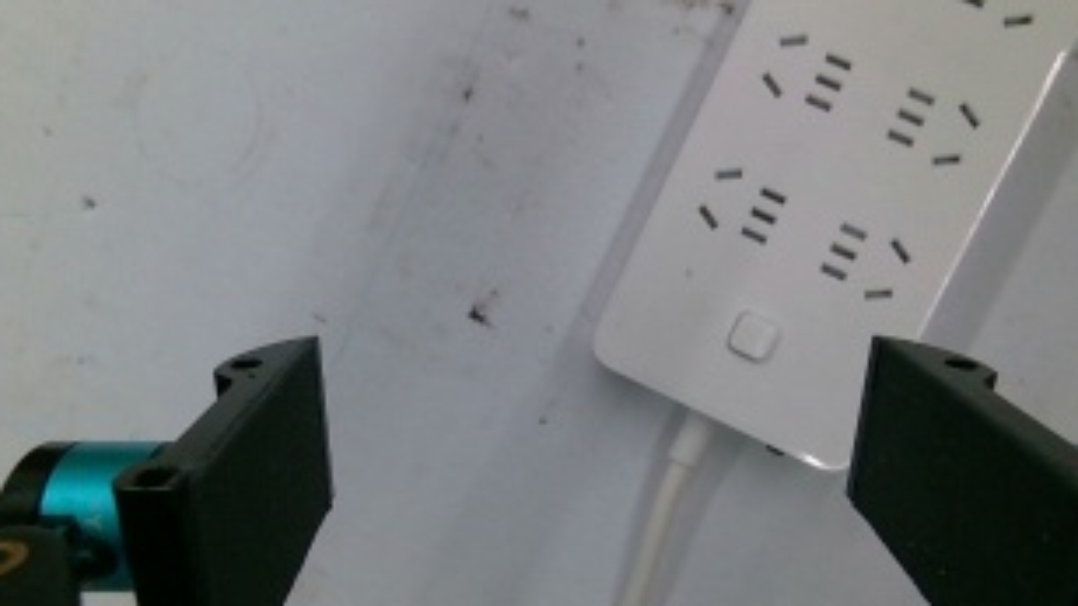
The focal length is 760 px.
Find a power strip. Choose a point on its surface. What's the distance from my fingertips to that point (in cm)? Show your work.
Where the fingertips would meet: at (593, 392), depth ≈ 11.2 cm
Power strip: at (887, 71), depth ≈ 21.7 cm
Forward = object depth - fingertip depth = 21.7 - 11.2 = 10.5 cm
Right of the fingertips ≈ 9.4 cm
Down from the fingertips ≈ -9.0 cm
Straight-line distance = √(forward² + right² + down²) = √(10.5² + 9.4² + (-9.0)²) = 16.7 cm
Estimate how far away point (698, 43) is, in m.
0.251
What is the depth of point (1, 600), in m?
0.061
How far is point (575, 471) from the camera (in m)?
0.260
